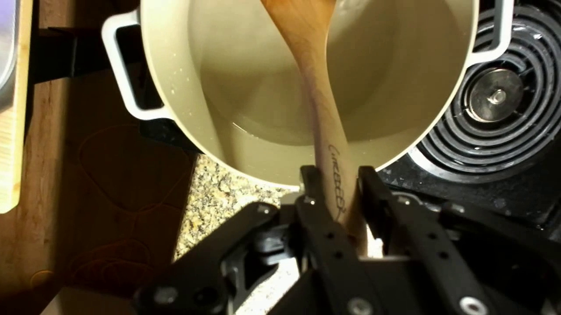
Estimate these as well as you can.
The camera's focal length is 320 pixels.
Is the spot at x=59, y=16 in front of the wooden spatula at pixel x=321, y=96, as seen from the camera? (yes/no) No
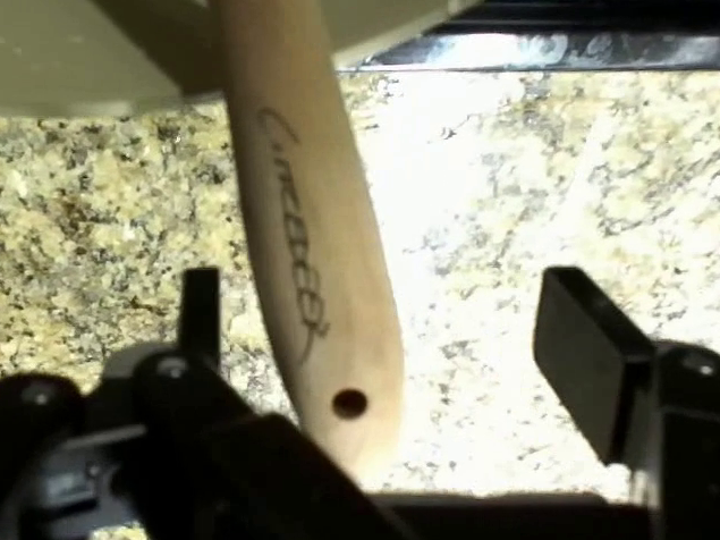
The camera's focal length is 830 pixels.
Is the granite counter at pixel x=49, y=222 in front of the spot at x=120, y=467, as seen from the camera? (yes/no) No
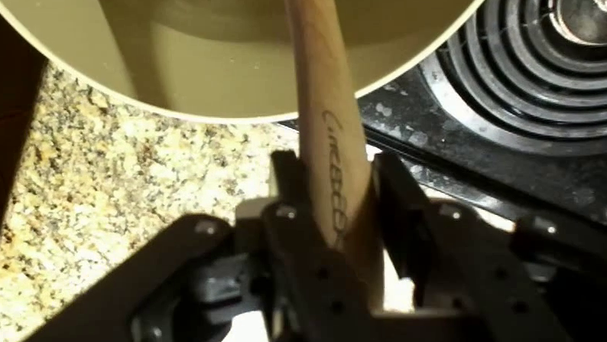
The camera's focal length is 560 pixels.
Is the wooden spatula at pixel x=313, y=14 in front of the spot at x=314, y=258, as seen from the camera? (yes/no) No
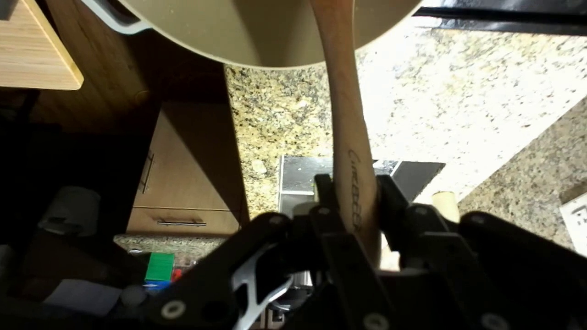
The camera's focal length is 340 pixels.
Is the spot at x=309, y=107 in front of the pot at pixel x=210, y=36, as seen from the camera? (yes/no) No
